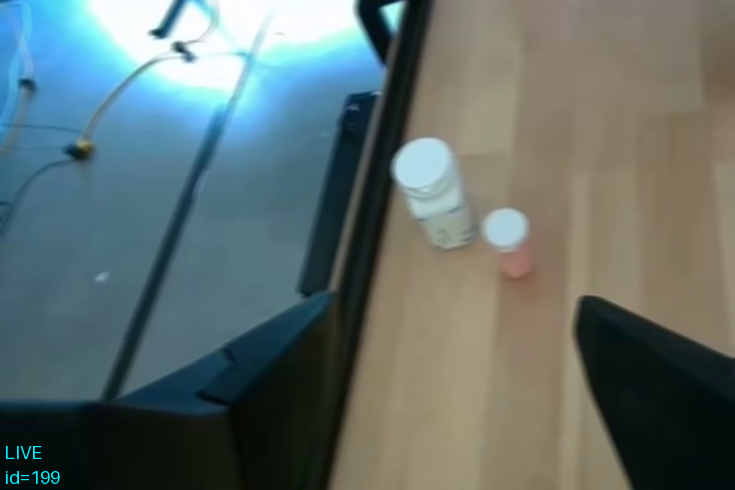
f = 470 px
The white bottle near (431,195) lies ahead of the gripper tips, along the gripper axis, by 19.3 centimetres.
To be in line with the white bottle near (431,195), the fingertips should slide 0.1 centimetres to the left.
